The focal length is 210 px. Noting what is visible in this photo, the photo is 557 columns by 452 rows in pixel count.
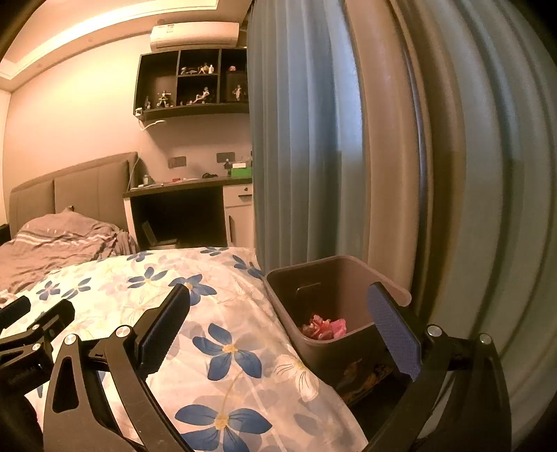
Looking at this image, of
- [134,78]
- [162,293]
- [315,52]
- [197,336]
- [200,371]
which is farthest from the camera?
[134,78]

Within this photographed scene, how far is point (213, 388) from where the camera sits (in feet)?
0.643

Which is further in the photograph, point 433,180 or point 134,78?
point 134,78

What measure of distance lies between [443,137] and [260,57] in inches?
48.05

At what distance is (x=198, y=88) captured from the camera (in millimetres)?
1471

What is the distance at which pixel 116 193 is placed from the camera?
1362mm

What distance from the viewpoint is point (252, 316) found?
0.342m

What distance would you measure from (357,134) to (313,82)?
0.268 m

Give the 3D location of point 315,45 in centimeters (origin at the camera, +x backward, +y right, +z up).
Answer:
(-57.2, 14.1, 67.1)

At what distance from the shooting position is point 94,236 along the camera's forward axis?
1.075 metres

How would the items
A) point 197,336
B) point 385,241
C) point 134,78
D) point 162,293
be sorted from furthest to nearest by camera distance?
point 134,78 → point 385,241 → point 162,293 → point 197,336

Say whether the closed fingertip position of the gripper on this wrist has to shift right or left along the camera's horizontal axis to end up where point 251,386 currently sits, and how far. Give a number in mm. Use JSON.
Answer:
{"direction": "left", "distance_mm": 34}

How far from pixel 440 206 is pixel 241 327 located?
469 mm

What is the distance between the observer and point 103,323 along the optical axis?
0.785 feet

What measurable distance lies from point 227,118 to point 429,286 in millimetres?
1984

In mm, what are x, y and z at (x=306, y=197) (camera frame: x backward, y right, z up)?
(-821, 111, 117)

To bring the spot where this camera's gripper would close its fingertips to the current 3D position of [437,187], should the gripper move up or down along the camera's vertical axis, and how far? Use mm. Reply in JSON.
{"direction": "up", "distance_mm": 123}

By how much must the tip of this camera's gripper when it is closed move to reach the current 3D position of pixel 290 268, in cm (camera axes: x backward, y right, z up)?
(-34.5, 2.7, -5.4)

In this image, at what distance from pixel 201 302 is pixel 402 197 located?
1.484 ft

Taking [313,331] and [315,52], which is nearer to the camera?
[313,331]

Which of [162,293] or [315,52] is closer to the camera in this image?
[162,293]

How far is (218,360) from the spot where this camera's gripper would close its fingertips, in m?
0.195

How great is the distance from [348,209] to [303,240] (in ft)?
0.886

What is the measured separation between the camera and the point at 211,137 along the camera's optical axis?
1.795 metres

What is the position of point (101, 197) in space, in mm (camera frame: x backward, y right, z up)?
(-1311, -1431, 250)

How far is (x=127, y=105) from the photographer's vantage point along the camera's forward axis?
138.3 centimetres

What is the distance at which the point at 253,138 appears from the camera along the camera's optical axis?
130.7 cm
